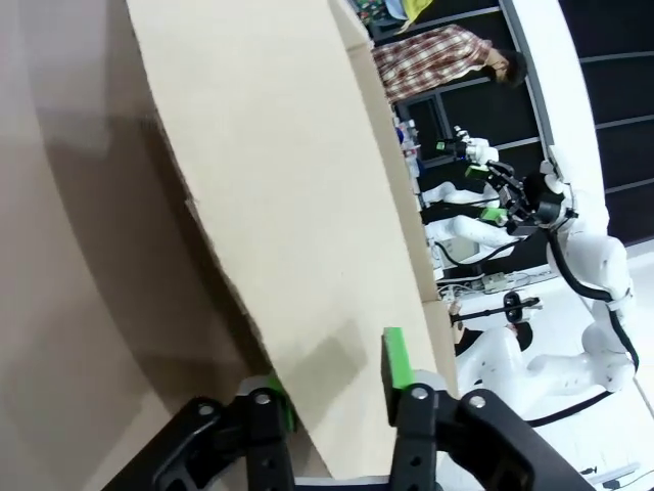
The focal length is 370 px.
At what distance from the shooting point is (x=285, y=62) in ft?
0.496

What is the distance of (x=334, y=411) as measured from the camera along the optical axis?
15.4 centimetres

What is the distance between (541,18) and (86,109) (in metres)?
4.687

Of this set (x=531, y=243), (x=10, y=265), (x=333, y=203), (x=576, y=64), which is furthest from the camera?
(x=531, y=243)

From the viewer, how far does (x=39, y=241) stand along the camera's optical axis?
103 mm

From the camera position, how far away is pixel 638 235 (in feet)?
12.709

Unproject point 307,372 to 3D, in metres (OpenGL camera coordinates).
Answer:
(-0.008, -0.050, -0.146)

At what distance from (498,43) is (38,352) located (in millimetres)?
4700

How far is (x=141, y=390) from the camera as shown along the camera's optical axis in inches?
5.20

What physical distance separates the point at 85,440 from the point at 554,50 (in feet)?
15.630

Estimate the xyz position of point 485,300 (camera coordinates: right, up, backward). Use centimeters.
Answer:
(216.9, -66.8, -470.8)

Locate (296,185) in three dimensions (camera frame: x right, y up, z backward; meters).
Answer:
(-0.012, 0.027, -0.152)

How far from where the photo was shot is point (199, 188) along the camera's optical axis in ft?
0.385

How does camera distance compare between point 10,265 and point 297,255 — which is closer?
point 10,265

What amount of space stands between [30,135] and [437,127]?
4757 millimetres

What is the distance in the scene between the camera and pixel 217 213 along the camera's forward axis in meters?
0.122

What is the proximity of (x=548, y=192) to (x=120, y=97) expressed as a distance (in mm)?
627

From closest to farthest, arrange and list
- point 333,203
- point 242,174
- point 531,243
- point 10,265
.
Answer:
point 10,265 < point 242,174 < point 333,203 < point 531,243

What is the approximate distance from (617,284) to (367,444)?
0.640m

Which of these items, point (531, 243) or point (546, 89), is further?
point (531, 243)

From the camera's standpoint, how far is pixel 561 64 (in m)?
3.288

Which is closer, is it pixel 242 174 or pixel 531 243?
pixel 242 174

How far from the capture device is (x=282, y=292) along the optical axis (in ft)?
0.463
